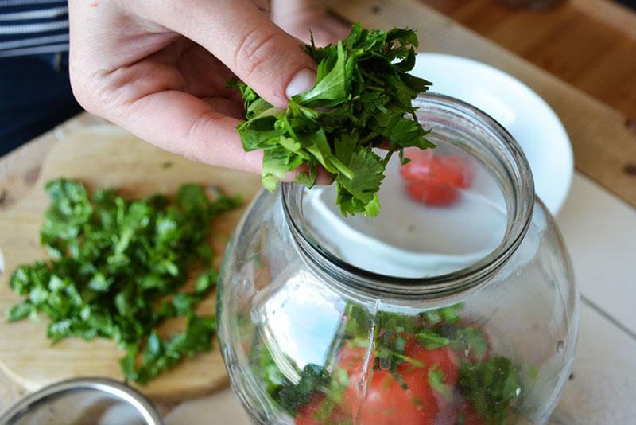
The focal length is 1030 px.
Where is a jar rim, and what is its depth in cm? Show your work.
Location: (451, 278)
Edges: (324, 271), (529, 173)
Size in pixels = √((529 − 324)² + (271 − 173)²) = 227 px
Actual size ≈ 11.5 cm
Depth = focal length × actual size / size in pixels = 1030 × 11.5 / 227 = 52.2 cm
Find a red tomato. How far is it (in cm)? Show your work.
Location: (436, 177)
Edges: (401, 173), (472, 180)
Size in pixels = √((472 − 401)² + (180 − 173)²) = 71 px
Actual size ≈ 4.8 cm
Depth = focal length × actual size / size in pixels = 1030 × 4.8 / 71 = 69.6 cm
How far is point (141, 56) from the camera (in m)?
0.624
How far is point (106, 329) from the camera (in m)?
0.725
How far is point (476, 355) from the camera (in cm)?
55.3
